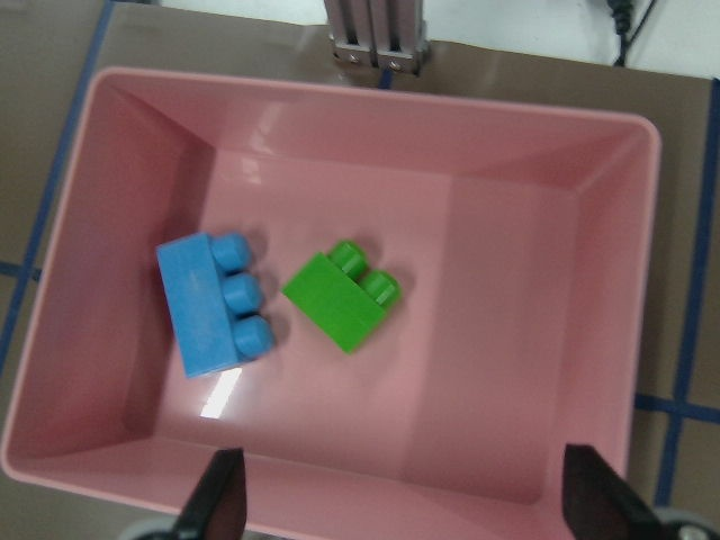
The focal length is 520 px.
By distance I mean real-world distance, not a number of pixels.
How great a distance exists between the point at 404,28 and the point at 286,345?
23.4 cm

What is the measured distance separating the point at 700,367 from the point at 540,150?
18.5 cm

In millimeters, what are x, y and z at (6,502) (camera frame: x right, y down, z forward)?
(-269, 176, 392)

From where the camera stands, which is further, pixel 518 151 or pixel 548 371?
pixel 548 371

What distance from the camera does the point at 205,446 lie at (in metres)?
0.379

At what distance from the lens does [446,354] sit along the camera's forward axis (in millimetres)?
368

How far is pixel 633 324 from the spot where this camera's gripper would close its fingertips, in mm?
162

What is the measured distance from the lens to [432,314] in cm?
37.3

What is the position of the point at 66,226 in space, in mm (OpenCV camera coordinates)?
(-175, -26, 309)

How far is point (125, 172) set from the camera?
0.353 metres

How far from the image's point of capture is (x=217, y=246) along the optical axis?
366 mm

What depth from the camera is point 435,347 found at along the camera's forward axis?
37.0 centimetres

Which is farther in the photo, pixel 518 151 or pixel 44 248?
pixel 44 248

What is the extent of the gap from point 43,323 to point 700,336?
417 mm

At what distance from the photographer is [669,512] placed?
13.37 inches

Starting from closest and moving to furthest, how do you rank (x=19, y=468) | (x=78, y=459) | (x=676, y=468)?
(x=19, y=468)
(x=78, y=459)
(x=676, y=468)

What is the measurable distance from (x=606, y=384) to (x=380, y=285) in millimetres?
148

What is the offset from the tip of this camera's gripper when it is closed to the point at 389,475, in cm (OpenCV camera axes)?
(0.7, 8.5, 20.2)

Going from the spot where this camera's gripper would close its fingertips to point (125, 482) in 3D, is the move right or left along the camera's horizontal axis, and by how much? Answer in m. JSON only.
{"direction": "left", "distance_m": 0.150}

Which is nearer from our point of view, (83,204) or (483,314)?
(83,204)

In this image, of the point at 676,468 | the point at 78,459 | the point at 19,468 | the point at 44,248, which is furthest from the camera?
the point at 44,248

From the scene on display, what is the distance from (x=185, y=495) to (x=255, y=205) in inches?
8.11

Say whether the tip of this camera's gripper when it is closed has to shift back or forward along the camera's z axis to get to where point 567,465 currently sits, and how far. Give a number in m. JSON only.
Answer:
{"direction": "back", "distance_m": 0.019}

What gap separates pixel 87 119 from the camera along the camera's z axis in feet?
1.023

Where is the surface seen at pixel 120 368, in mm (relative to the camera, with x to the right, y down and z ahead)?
(-173, 71, 376)

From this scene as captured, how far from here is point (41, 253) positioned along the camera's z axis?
418 millimetres

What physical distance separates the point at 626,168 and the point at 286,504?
27.3 cm
